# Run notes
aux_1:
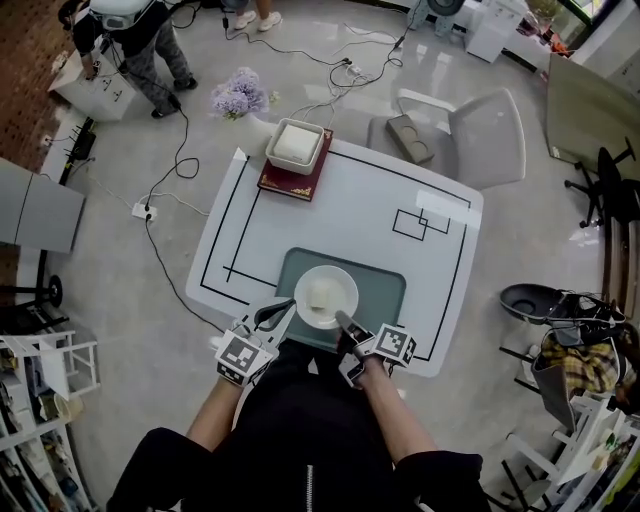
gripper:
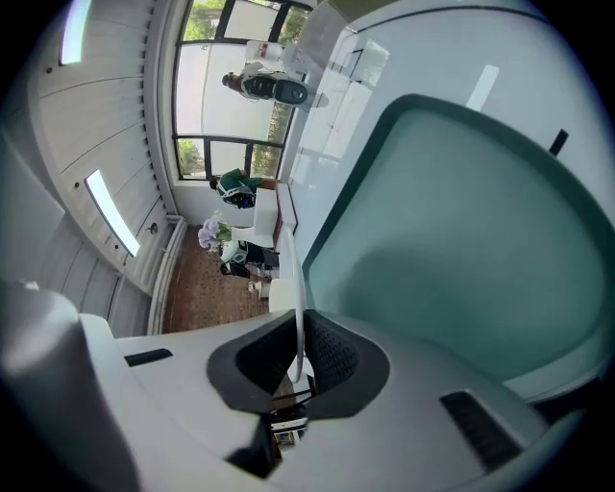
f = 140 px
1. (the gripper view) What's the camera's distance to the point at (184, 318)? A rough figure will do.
2.0 meters
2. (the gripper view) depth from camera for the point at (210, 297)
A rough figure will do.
2.5 meters
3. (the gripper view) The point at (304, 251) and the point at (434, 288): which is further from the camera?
The point at (304, 251)
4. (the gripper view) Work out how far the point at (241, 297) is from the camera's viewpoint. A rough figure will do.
2.7 meters
